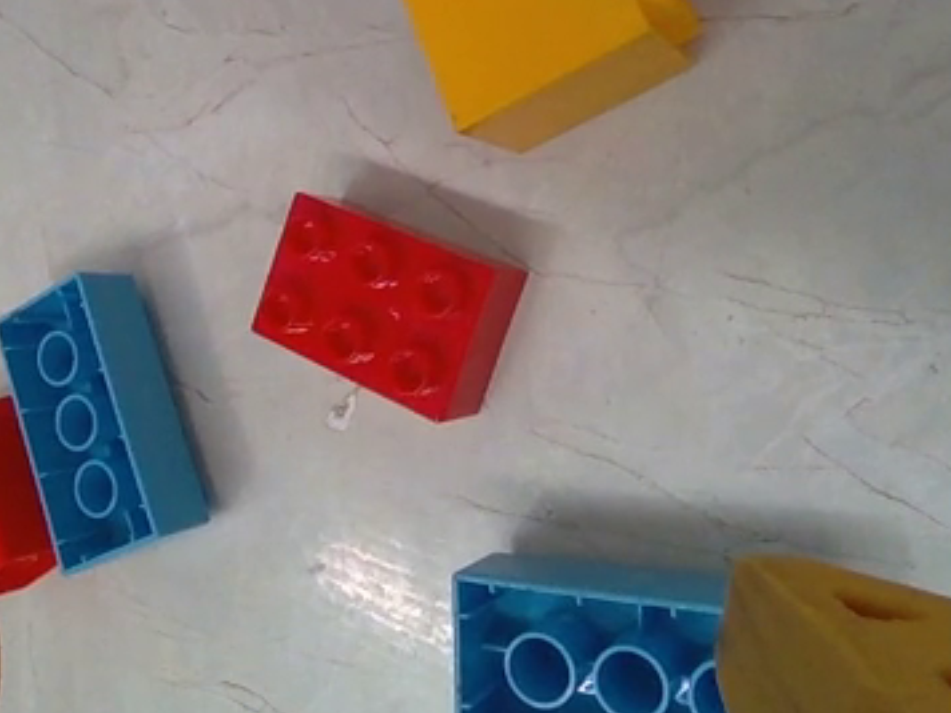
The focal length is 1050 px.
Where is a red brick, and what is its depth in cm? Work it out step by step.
Pixel: (388, 303)
Edges: (269, 270), (498, 352)
Span in pixels = √((498 - 269)² + (352 - 270)²) = 243 px
Physical span ≈ 5.1 cm
Depth = focal length · physical span / span in pixels = 1050 · 5.1 / 243 = 22.0 cm
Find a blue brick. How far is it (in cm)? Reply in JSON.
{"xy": [618, 676], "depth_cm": 17.9}
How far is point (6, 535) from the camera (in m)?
0.245
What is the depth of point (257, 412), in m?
0.245
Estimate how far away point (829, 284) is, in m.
0.184
